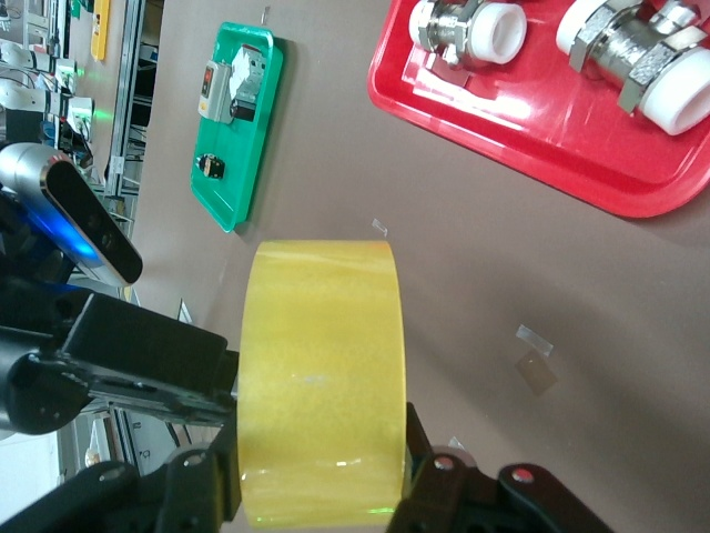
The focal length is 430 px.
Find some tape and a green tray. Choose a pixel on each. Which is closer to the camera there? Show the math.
Tape: at (322, 408), depth: about 12.5 cm
Green tray: at (235, 143), depth: about 77.2 cm
Comparison: 12.5 < 77.2
Answer: tape
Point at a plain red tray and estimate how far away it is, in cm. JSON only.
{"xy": [550, 122], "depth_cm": 32.5}
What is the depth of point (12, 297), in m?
0.201
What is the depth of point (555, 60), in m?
0.322
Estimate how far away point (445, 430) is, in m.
0.401
